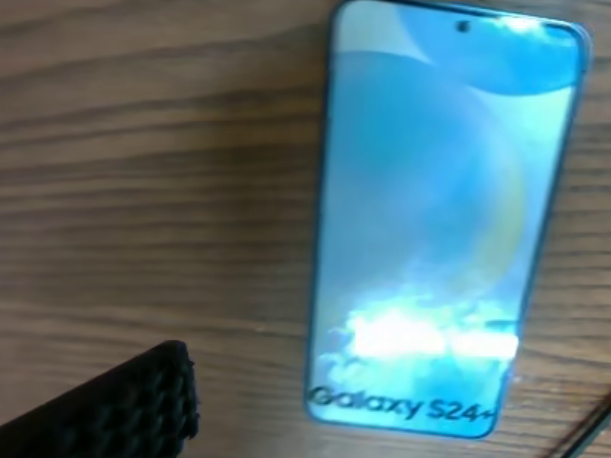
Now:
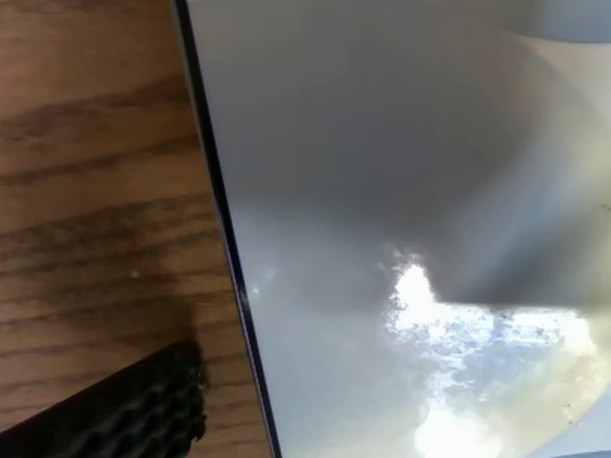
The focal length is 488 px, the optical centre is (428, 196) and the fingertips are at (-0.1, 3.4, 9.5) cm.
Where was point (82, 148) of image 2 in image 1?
[257, 112]
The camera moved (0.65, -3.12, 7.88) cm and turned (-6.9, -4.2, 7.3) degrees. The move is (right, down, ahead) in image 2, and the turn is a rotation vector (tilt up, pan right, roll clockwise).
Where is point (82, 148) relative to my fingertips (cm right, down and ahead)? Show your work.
In image 1: (257, 112)
Lens distortion: small
With the camera's turn undone = (257, 112) rotated by (6.9, 4.2, -7.3) degrees = (279, 73)
Disparity in x = 279 − 82 = 197 px
Pixels from centre = 279 − 428 = -149 px
Depth = (focal length × move right − pixels from centre × move ahead) / disparity = (488 × 0.65 − (-149) × 7.88) / 197 = (317.2 − (-1174.12)) / 197 = 1491.32 / 197 = 7.6 cm
Right of the camera = (x − centre x) × depth / focal length = (82 − 428) × 7.6 / 488 = -5.4 cm
Down from the camera = (y − centre y) × depth / focal length = (148 − 196) × 7.6 / 488 = -0.7 cm
From the fingertips = (right, down, depth) − fingertips = (-5.4, -0.7, 7.6) − (-0.1, 3.4, 9.5) = (-5.3, -4.1, -1.9) cm
Between the fingers? no
